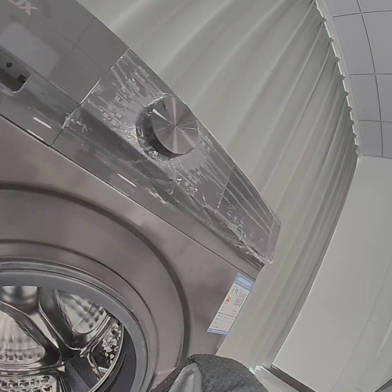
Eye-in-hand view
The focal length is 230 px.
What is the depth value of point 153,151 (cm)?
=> Approximately 22.0 cm.
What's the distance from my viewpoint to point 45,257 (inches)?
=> Point 45,257 sits about 7.2 in away.
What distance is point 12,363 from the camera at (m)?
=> 0.346 m.
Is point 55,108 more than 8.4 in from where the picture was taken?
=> no
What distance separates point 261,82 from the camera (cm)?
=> 110.6 cm from the camera.
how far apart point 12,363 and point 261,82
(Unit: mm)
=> 1422 mm or so.
